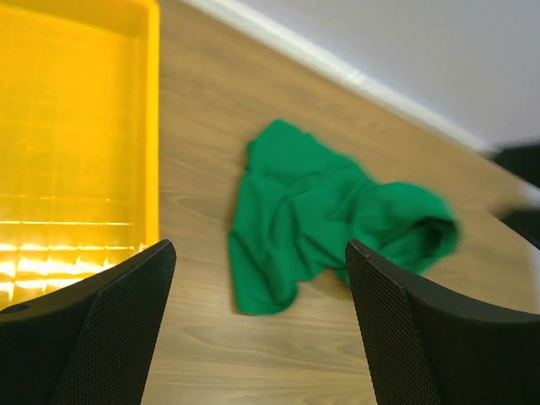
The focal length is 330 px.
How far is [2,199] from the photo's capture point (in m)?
0.32

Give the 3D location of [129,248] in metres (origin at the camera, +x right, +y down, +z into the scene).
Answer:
(-0.158, 0.045, 0.363)

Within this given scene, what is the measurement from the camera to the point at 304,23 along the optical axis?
1.799 feet

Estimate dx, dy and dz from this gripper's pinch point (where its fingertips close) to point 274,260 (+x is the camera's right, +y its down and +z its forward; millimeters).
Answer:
(8, 45, 236)

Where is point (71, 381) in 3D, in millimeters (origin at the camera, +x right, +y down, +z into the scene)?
(-46, 40, 75)

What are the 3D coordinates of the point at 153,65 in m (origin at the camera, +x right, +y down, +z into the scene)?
(-0.131, -0.156, 0.361)

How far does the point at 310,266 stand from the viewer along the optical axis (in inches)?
17.27

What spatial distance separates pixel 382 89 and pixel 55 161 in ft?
1.87

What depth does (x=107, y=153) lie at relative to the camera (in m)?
0.38

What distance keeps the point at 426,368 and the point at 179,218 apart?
357mm

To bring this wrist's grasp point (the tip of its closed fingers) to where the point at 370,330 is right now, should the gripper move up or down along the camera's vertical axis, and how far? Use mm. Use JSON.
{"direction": "down", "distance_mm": 27}

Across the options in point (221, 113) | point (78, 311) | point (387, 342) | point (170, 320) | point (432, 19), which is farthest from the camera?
point (432, 19)

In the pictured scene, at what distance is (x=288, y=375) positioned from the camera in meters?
0.41

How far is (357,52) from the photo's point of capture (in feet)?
1.93

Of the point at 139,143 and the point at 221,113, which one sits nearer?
the point at 139,143

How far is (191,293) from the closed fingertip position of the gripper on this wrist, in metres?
0.26

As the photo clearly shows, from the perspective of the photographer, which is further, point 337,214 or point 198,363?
point 337,214

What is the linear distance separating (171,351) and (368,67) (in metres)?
0.57

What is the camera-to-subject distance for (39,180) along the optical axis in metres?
0.34

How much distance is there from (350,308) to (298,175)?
207mm

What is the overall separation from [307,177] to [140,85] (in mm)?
243

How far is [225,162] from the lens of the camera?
0.45 m

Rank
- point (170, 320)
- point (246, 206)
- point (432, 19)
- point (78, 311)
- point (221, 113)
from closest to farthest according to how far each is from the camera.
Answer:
1. point (78, 311)
2. point (170, 320)
3. point (246, 206)
4. point (221, 113)
5. point (432, 19)

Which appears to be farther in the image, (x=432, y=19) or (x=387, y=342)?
(x=432, y=19)

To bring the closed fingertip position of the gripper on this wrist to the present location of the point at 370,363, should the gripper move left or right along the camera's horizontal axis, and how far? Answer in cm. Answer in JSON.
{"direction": "right", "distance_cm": 4.1}

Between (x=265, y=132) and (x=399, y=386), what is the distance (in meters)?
0.41

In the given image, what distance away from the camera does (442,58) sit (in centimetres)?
57.7
